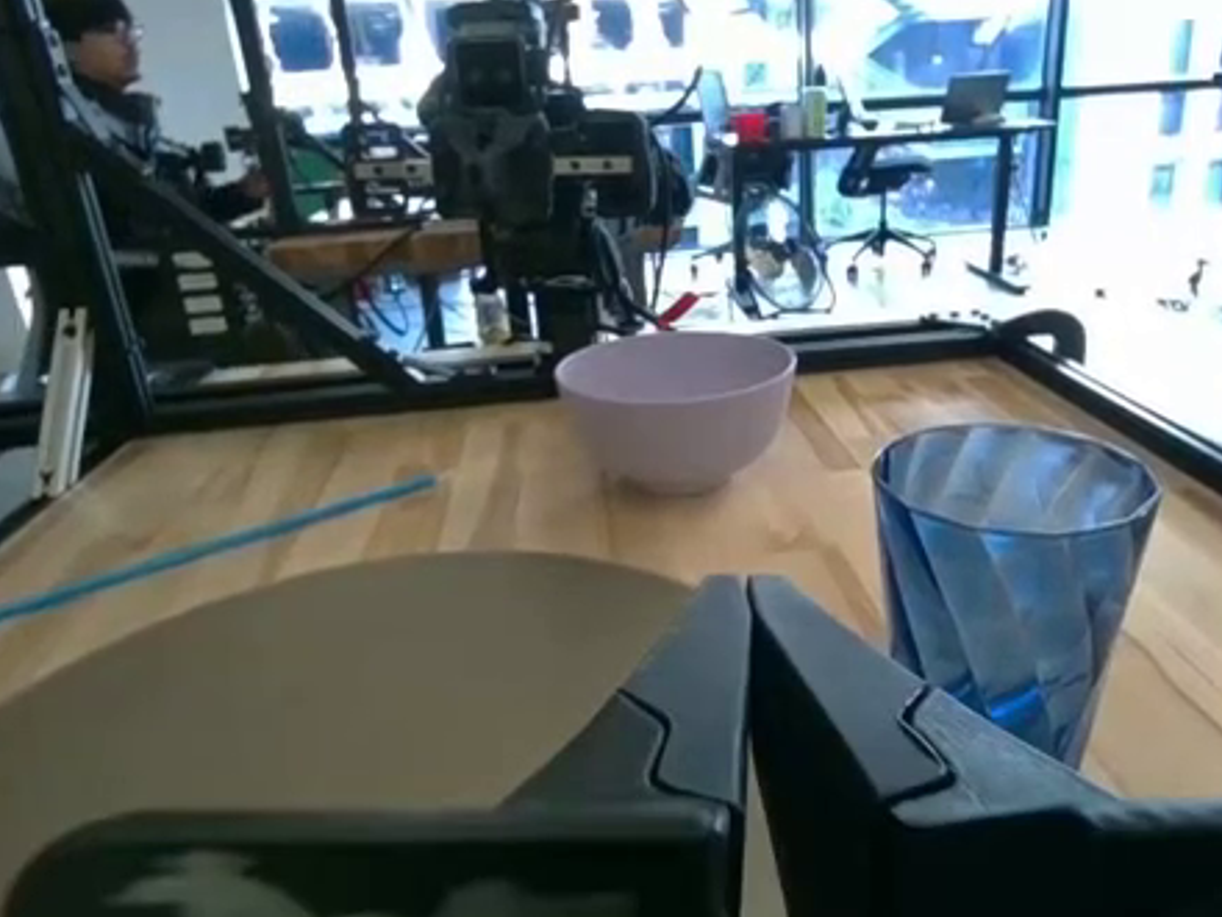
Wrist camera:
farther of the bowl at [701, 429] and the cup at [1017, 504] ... The bowl.
